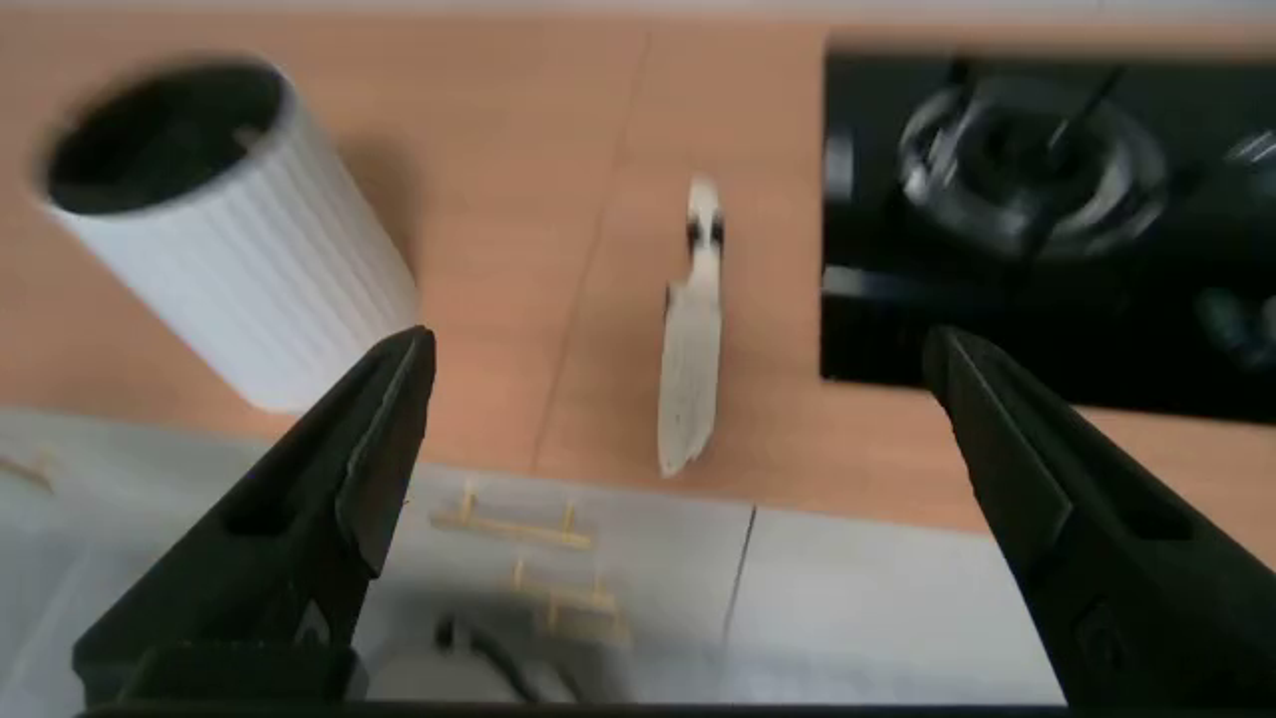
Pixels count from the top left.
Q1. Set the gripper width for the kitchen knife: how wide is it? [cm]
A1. 4.0 cm

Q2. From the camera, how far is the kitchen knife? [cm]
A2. 43.6 cm

